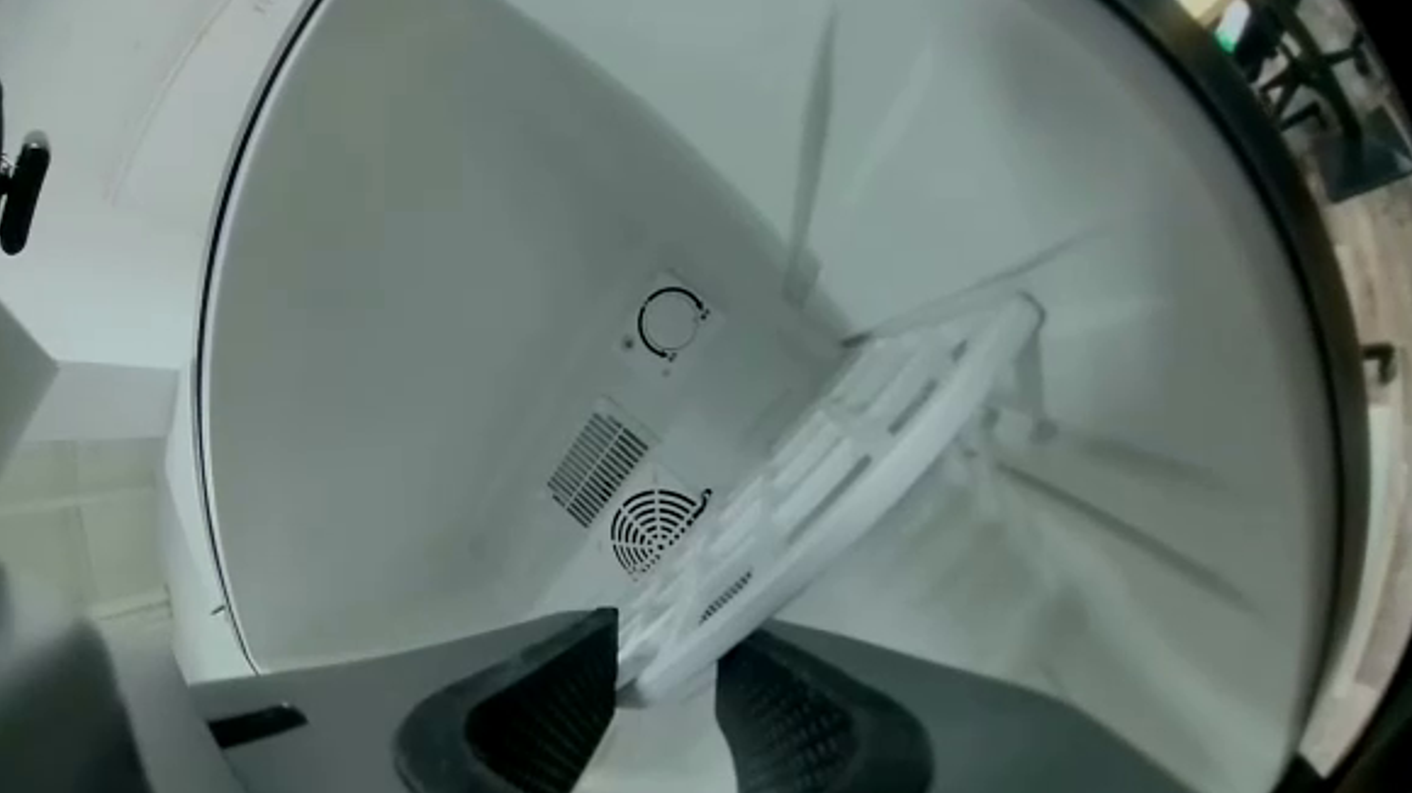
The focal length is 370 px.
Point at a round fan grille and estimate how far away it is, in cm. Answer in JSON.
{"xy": [653, 516], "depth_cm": 25.4}
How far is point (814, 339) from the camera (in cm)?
20.0
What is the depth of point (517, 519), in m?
0.30
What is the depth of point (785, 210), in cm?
9.0
